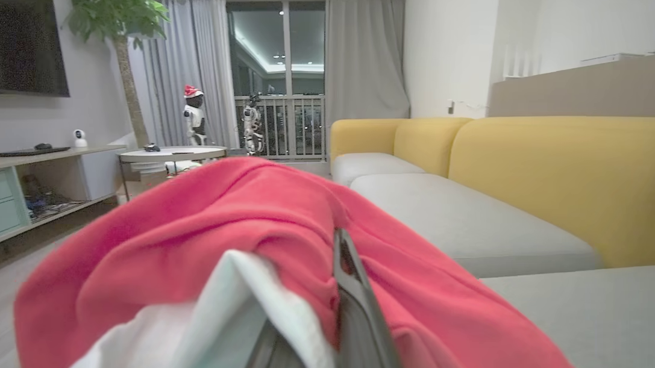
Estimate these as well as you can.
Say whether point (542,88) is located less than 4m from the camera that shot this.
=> Yes.
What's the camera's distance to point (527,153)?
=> 1.17m.
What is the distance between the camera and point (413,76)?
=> 3.54m.
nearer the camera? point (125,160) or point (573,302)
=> Point (573,302).
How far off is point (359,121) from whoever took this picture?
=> 3.09m.
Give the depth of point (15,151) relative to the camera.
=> 1.84m.
